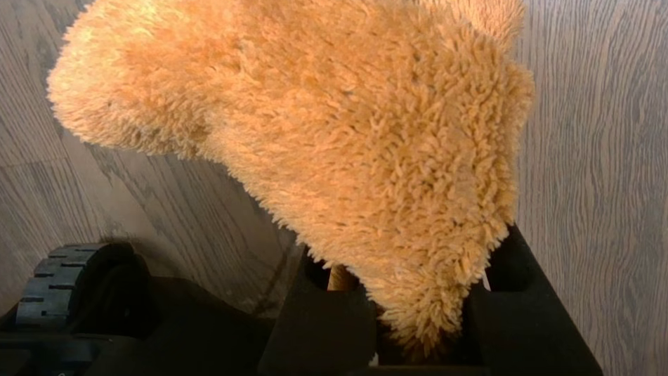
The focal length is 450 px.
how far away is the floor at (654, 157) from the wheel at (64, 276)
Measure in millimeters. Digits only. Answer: 592
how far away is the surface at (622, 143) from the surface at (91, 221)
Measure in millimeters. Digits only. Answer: 559
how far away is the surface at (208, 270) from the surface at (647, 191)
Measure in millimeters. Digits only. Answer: 487
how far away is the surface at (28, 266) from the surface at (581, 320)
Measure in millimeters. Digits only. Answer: 655
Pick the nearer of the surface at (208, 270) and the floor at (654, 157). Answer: floor at (654, 157)
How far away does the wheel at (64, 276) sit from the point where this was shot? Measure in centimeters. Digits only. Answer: 46
